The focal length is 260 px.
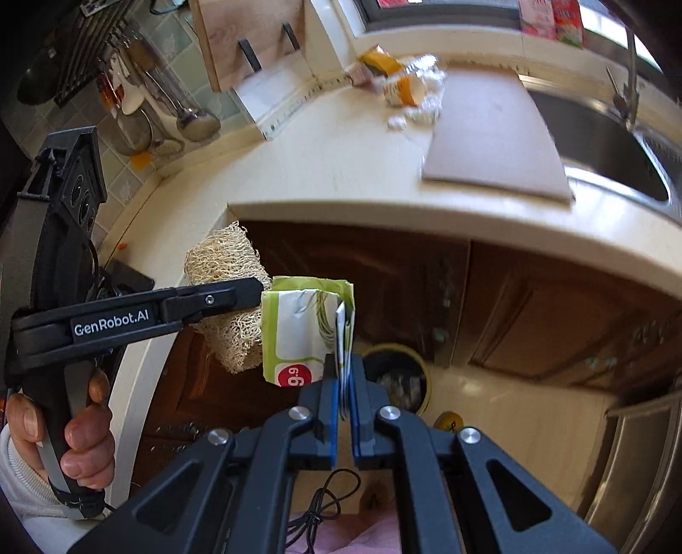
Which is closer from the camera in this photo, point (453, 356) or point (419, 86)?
point (419, 86)

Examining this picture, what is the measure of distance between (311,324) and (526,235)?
0.687ft

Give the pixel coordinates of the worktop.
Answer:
[341,170]

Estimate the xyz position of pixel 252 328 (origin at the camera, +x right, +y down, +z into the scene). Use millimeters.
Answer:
(-54, 21, 150)

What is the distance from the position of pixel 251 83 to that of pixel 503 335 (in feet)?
2.363

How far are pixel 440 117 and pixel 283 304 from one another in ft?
1.117

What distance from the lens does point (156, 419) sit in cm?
30.3

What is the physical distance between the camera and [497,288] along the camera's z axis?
1.048 ft

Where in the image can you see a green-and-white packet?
(298, 333)

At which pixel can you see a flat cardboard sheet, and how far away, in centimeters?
(489, 132), 24.3 centimeters

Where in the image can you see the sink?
[605, 149]

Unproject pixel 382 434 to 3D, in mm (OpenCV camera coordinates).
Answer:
(13, 45, 74)

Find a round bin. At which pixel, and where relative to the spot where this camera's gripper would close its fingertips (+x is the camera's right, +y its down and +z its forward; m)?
(400, 375), offset (0.198, 0.242, 0.708)

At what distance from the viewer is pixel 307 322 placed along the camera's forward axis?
12.7 centimetres

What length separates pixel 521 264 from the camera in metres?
0.254

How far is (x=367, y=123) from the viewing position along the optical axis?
346mm

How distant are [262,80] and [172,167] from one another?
0.410 meters

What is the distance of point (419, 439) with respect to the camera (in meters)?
0.065

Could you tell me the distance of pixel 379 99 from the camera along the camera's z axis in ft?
1.266

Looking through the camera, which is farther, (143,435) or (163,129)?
(163,129)

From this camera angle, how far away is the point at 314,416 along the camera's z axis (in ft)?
0.262

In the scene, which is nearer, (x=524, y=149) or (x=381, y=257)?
(x=524, y=149)
